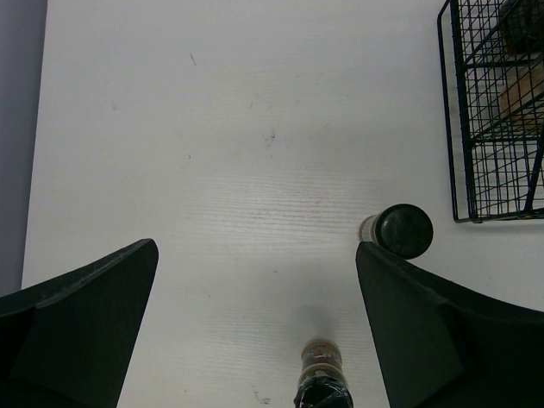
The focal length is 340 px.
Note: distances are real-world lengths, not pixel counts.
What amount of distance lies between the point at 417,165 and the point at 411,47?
0.424ft

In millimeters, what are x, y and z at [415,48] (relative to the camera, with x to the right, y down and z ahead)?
(155, -167, 363)

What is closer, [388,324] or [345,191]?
[388,324]

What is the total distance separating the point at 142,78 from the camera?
392 mm

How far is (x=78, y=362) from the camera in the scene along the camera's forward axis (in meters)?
0.09

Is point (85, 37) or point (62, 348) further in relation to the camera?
point (85, 37)

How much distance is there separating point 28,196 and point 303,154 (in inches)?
13.44

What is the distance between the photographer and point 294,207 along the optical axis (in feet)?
1.17

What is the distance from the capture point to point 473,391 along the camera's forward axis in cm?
6.8

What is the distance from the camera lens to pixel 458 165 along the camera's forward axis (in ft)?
1.12

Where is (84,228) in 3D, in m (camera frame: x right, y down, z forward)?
(-0.212, 0.027, 0.377)

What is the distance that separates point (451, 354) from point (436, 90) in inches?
13.67

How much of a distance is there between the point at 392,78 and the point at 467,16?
0.09 metres

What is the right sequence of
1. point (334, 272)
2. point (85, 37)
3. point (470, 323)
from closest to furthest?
1. point (470, 323)
2. point (334, 272)
3. point (85, 37)

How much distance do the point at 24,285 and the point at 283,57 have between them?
392 millimetres

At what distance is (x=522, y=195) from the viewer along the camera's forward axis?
0.33m

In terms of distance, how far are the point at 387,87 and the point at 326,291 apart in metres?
0.23

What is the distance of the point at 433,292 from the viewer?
0.286ft

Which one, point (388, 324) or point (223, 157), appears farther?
point (223, 157)

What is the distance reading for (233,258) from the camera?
1.169ft

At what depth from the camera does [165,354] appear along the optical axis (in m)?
0.35

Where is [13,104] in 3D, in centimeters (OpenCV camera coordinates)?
(-31.3, -12.0, 40.2)

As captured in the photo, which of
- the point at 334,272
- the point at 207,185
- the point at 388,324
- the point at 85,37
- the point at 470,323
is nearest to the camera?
the point at 470,323
